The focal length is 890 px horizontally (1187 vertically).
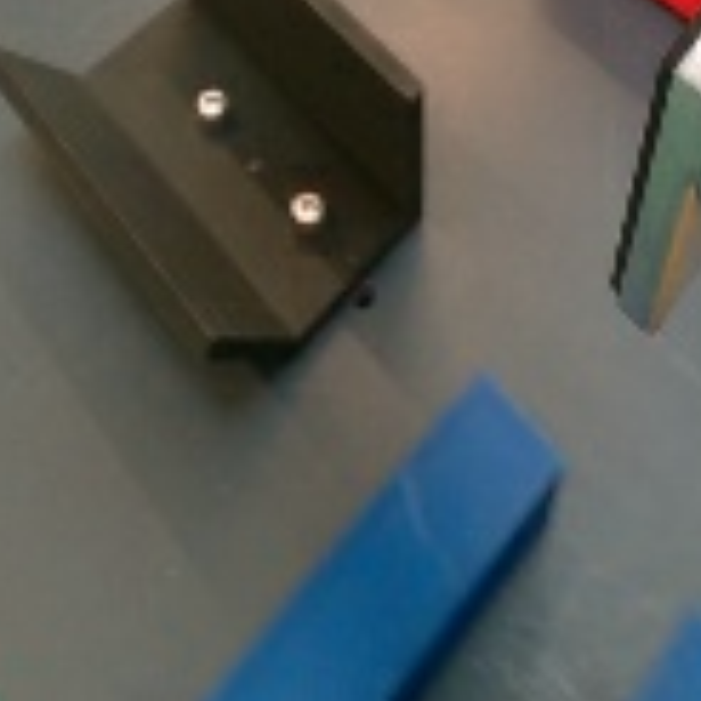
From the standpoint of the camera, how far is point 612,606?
0.805 ft

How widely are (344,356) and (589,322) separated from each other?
0.078 meters

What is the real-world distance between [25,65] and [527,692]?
0.217 metres

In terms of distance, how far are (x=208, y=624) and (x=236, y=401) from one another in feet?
0.169

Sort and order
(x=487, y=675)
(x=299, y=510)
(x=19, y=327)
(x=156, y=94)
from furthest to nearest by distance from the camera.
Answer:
(x=156, y=94), (x=19, y=327), (x=299, y=510), (x=487, y=675)

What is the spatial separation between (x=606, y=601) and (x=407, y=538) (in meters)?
0.062

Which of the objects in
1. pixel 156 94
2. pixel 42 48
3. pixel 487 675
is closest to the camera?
pixel 487 675

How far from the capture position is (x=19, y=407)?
0.926 ft

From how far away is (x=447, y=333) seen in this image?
0.925 feet

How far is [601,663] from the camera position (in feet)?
0.787

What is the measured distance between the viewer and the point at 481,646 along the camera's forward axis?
24.4 cm

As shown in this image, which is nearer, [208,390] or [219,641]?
[219,641]

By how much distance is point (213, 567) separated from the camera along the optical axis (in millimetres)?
258

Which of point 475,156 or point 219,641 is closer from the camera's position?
point 219,641

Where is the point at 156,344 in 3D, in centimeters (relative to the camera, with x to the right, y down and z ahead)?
(-6.1, -0.2, 28.7)

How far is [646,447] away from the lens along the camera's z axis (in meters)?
0.262

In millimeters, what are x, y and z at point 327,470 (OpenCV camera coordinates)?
(-6, 26, 267)

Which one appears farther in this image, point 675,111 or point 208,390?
point 208,390

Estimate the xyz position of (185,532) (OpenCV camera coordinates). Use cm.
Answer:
(-4.7, 3.9, 26.3)

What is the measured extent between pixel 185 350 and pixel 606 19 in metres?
0.183

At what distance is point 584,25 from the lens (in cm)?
32.9

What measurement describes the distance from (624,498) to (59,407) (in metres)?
0.171

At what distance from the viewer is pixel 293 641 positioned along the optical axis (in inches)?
8.58
